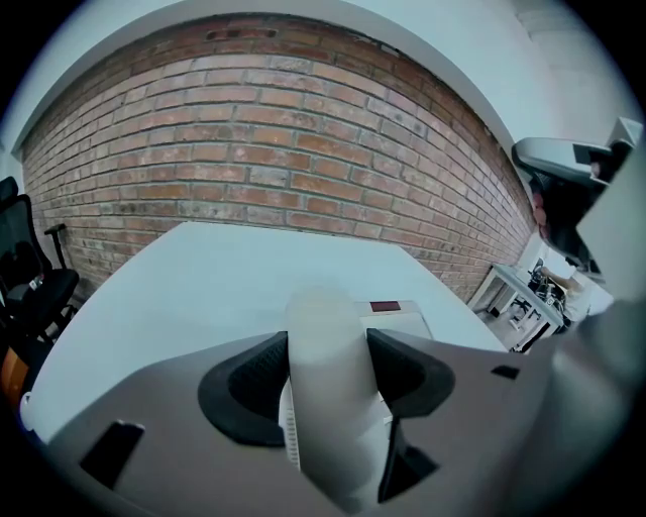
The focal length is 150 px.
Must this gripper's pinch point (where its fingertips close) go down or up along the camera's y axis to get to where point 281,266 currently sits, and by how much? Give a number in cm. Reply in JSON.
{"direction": "up", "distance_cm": 3.4}

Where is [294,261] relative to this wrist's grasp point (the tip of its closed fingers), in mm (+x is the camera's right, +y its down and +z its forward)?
(-79, -44, 238)

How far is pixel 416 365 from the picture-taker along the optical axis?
48 millimetres

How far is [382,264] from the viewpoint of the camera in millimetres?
422

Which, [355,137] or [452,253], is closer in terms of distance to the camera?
[355,137]

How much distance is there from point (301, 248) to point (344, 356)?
348 millimetres

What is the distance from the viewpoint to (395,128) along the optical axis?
37.8cm

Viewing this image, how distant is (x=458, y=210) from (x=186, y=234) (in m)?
1.074

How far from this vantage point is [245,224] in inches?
17.67

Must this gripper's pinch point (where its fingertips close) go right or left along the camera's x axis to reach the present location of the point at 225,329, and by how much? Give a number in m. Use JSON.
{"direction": "left", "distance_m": 0.143}

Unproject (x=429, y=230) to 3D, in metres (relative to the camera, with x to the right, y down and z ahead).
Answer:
(0.471, -0.119, 0.603)

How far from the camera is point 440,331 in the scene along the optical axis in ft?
0.762

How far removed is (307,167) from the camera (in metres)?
0.403

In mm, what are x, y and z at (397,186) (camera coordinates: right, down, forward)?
(254, -250, 479)

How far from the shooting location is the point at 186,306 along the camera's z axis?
7.13 inches

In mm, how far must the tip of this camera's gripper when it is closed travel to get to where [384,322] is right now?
60

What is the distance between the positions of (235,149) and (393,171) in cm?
49.2

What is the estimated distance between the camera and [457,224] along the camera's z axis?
621 millimetres

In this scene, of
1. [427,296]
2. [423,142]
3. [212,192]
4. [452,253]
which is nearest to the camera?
[427,296]

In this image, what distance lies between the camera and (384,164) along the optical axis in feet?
1.425

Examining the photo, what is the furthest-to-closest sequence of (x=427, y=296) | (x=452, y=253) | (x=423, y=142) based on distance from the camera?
(x=452, y=253) → (x=423, y=142) → (x=427, y=296)

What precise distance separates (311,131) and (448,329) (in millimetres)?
584

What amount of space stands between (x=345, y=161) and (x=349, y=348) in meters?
0.482

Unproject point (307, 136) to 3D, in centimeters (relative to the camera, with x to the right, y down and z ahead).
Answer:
(-4.9, -33.7, 36.0)

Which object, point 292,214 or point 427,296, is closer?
point 427,296

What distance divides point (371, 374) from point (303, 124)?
1.698ft

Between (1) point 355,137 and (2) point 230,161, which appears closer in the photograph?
(2) point 230,161
